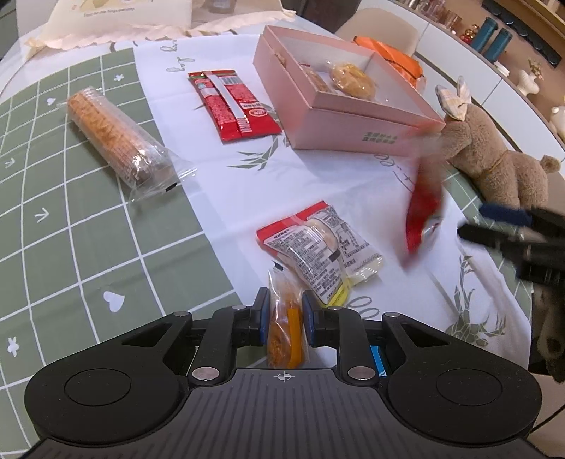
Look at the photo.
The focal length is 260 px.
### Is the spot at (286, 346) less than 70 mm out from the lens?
no

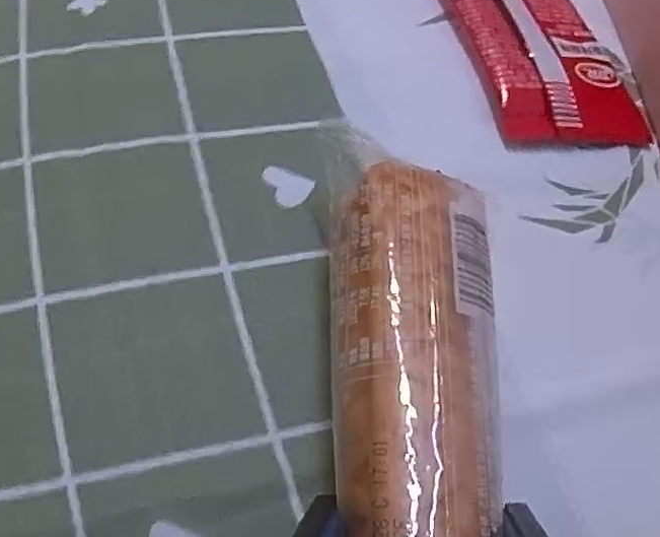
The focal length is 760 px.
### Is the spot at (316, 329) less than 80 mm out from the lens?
no

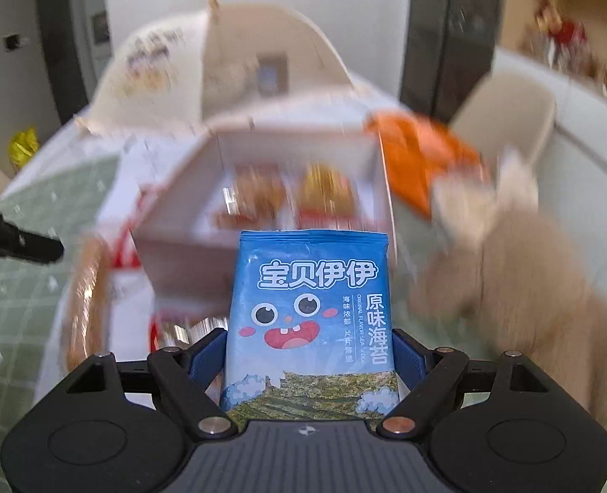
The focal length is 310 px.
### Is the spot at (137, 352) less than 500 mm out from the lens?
yes

